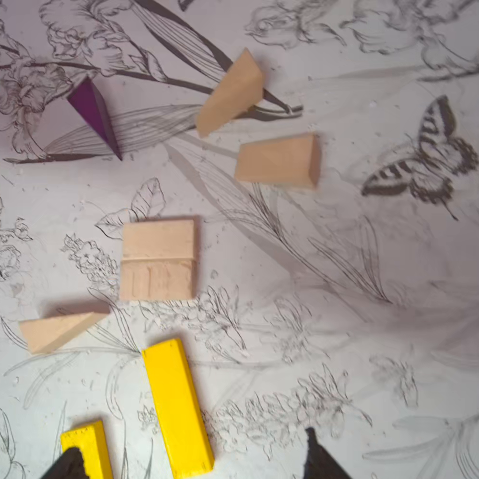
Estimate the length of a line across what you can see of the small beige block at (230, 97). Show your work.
Physical span: about 3.2 cm
Edge pixels: (216, 87), (246, 110)
Span in the image = sqrt((246 - 216)^2 + (110 - 87)^2) = 38 px
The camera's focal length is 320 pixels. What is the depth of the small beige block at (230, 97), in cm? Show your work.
Depth = focal length * physical span / span in the image = 320 * 3.2 / 38 = 26.9 cm
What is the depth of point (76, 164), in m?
0.297
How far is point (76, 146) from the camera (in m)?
0.299
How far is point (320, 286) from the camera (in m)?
0.246
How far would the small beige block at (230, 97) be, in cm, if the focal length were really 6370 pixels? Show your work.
Depth = focal length * physical span / span in the image = 6370 * 3.2 / 38 = 536.4 cm
